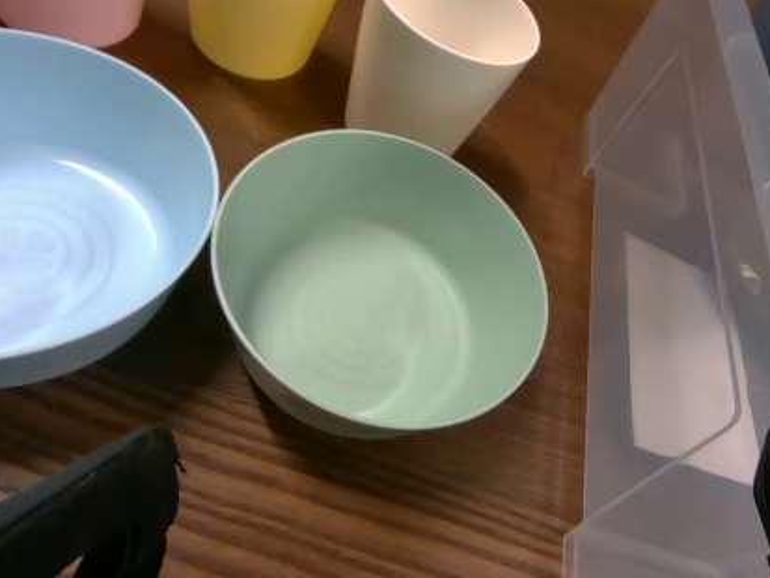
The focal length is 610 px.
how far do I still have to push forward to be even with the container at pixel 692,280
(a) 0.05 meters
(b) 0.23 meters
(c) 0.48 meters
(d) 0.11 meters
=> (d) 0.11 meters
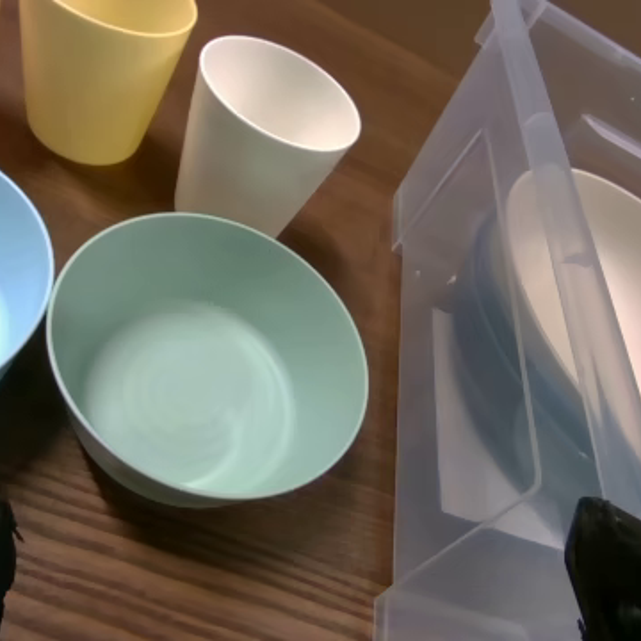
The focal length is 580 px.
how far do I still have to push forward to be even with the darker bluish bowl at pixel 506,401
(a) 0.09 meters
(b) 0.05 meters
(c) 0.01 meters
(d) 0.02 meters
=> (a) 0.09 meters
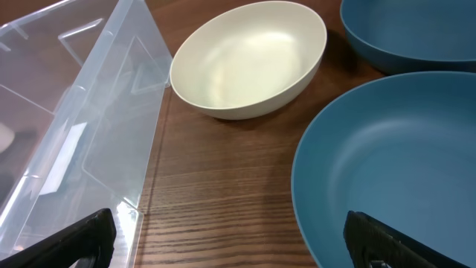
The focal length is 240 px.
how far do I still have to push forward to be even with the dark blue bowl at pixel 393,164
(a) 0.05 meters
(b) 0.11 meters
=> (b) 0.11 meters
